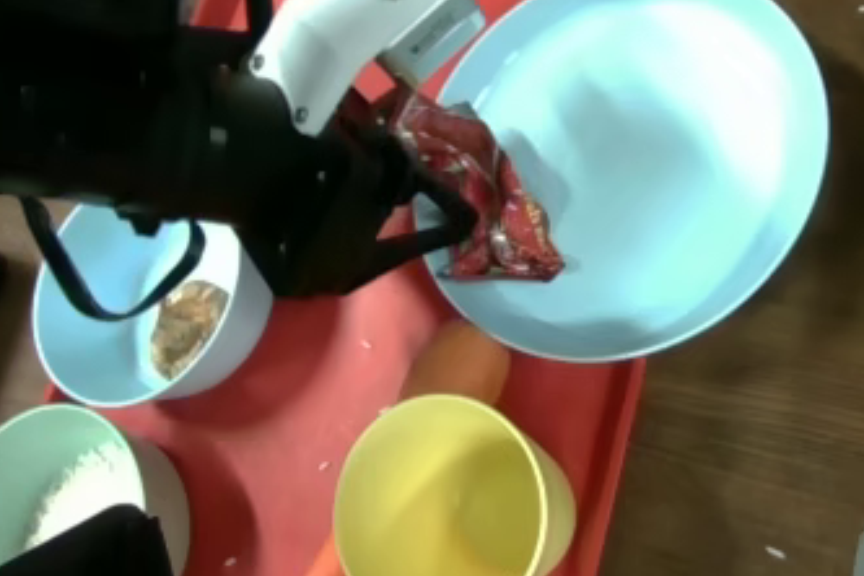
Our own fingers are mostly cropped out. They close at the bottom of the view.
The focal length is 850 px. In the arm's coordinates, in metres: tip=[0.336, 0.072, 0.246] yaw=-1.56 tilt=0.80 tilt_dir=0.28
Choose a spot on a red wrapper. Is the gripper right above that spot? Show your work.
Red wrapper: at (499, 216)
Going straight down, the gripper lands at: (711, 541)
Offset right in the image ≈ -0.080 m
Offset up in the image ≈ 0.132 m
Image right, in the arm's axes = (cos(yaw), sin(yaw)) = (cos(-1.56), sin(-1.56)) = (0.011, -1.000)
Image up, in the arm's axes = (-sin(yaw), cos(yaw)) = (1.000, 0.011)
Move = offset right × image right + offset up × image up = -0.080 × (0.011, -1.000) + 0.132 × (1.000, 0.011) = (0.131, 0.081) m
New position = tip + move = (0.336, 0.072) + (0.131, 0.081) = (0.467, 0.153) m
Length of the move = √(0.131² + 0.081²) = 0.154 m
Lined up (within 0.02 m)? 0.154 ≥ 0.02, so no
